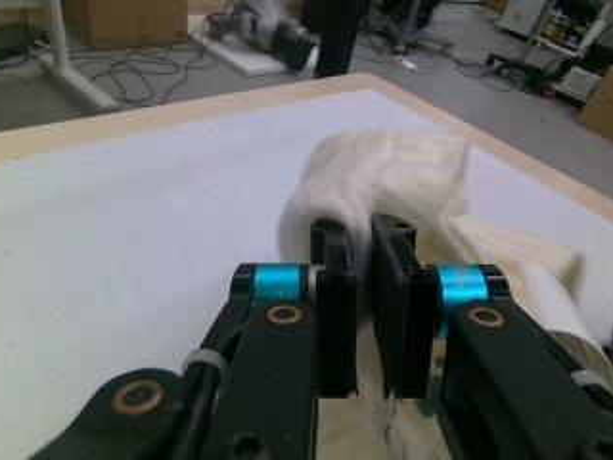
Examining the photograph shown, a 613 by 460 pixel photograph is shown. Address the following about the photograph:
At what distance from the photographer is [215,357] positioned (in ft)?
0.224

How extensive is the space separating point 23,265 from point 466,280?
9.25 inches

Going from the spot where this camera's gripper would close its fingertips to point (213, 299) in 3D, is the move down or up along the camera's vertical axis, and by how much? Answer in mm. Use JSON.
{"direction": "down", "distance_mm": 31}

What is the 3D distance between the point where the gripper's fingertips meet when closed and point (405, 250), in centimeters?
2.6

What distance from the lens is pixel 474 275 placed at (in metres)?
0.082

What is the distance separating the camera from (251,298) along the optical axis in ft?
0.276

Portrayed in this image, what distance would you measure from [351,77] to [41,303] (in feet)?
1.665

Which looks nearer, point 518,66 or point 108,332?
point 108,332

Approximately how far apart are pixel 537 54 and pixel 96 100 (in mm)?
3666

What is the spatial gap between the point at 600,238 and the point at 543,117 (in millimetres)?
2707

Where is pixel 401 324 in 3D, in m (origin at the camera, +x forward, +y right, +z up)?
(0.079, 0.018, -0.018)

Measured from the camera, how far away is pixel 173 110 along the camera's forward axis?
411 millimetres

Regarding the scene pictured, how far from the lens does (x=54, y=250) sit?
239 mm

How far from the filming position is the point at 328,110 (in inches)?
17.95

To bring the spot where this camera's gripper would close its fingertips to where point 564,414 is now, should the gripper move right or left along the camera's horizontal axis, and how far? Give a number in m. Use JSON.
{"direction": "right", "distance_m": 0.019}

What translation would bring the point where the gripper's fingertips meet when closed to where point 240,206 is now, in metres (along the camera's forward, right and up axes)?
(0.187, -0.060, 0.025)

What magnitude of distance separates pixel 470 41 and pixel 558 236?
13.761 feet

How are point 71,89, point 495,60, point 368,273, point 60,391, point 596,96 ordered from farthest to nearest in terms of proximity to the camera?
point 495,60 → point 596,96 → point 71,89 → point 60,391 → point 368,273

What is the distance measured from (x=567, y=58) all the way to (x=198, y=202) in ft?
12.189

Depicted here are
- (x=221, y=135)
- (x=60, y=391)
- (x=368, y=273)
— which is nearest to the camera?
(x=368, y=273)

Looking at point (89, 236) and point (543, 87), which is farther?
point (543, 87)

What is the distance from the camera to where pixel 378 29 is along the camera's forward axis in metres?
3.362

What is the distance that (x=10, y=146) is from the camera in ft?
1.015

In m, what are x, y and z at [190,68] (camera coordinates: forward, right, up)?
(2.096, -0.579, 0.812)

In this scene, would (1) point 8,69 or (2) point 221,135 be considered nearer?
(2) point 221,135

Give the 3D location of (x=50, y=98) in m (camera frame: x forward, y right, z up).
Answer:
(1.609, -0.977, 0.503)

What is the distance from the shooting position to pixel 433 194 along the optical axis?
5.52 inches
